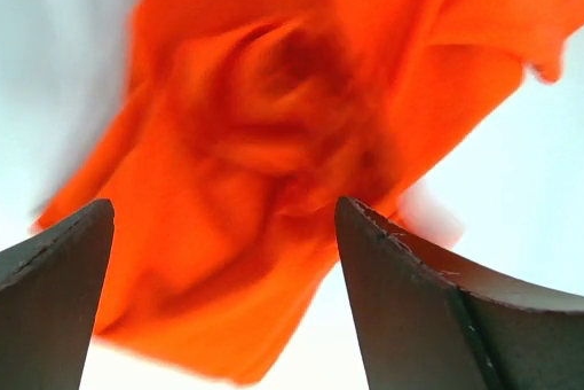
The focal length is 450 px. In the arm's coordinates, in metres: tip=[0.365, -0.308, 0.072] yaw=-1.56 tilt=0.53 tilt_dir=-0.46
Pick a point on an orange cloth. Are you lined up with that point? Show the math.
Orange cloth: at (332, 25)
Going straight down, the gripper lands at: (200, 159)
Offset right in the picture ≈ 0.059 m
Offset up in the picture ≈ 0.046 m
Picture right, in the arm's axes = (cos(yaw), sin(yaw)) = (cos(-1.56), sin(-1.56)) = (0.011, -1.000)
Picture up, in the arm's axes = (-sin(yaw), cos(yaw)) = (1.000, 0.011)
Move = offset right × picture right + offset up × picture up = 0.059 × (0.011, -1.000) + 0.046 × (1.000, 0.011) = (0.047, -0.058) m
New position = tip + move = (0.365, -0.308) + (0.047, -0.058) = (0.412, -0.366) m
Distance to move = √(0.047² + (-0.058)²) = 0.075 m
Lined up (within 0.02 m)? 0.075 ≥ 0.02, so no
